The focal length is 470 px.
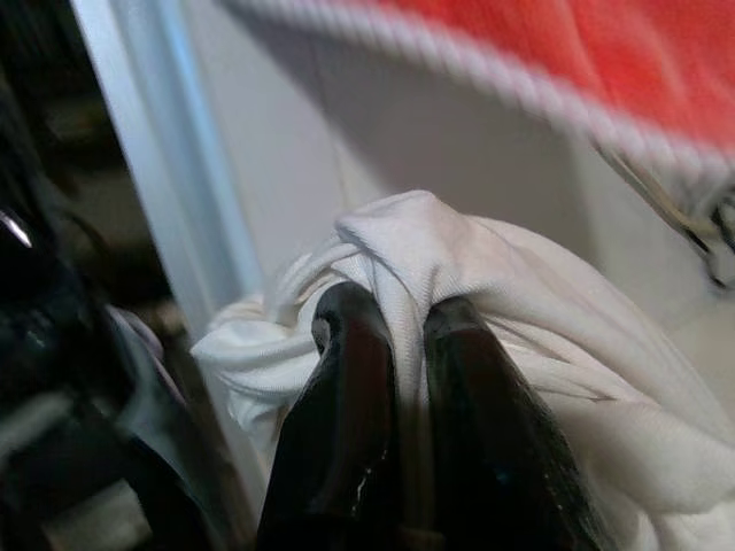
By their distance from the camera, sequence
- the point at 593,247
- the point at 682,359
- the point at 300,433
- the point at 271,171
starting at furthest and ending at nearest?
the point at 593,247 > the point at 271,171 > the point at 682,359 > the point at 300,433

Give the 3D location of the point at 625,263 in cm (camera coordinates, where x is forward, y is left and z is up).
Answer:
(32.8, -18.6, 0.6)

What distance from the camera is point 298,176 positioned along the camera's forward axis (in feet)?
0.748

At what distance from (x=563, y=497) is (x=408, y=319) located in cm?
3.7

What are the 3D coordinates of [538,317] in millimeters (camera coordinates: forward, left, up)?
(101, -38, -10)

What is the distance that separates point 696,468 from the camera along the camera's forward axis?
8.4cm

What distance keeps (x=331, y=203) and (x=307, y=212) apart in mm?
13

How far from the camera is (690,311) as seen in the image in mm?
360

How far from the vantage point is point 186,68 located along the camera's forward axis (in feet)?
0.671

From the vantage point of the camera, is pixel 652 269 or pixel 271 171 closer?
pixel 271 171

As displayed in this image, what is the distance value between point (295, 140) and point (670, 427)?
19.0cm

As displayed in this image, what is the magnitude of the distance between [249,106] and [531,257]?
16.0 cm

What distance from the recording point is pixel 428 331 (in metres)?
0.082

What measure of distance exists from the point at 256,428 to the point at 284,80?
0.530 ft

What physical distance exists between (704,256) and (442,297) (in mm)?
371

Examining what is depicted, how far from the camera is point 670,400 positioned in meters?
0.099

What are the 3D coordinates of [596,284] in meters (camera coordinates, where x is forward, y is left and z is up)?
(0.117, -0.059, -0.003)

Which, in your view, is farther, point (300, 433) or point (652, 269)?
point (652, 269)

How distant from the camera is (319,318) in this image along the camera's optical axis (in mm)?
86

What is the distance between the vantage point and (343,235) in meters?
0.099

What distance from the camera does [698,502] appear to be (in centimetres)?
8.3

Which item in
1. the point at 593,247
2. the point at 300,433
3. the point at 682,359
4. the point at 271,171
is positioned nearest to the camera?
the point at 300,433

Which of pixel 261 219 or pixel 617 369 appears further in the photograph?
pixel 261 219
